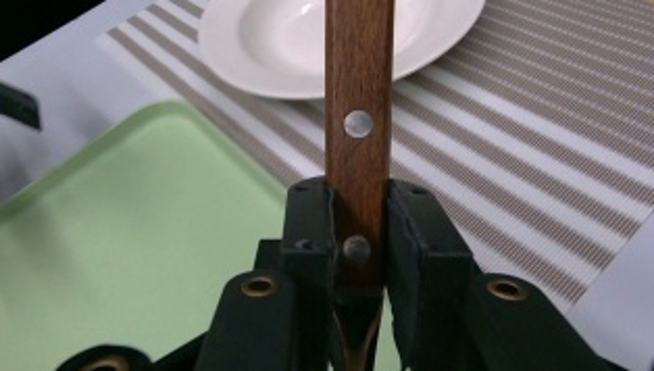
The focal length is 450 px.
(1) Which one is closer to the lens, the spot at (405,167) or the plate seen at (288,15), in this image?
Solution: spot at (405,167)
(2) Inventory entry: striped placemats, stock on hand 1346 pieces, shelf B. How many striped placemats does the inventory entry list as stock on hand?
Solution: 1346 pieces
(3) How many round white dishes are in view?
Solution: One
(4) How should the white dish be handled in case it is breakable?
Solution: Gently, without dropping or knocking it
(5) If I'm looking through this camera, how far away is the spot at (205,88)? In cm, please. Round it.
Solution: 35
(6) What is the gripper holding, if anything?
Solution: A utensil's wooden handle
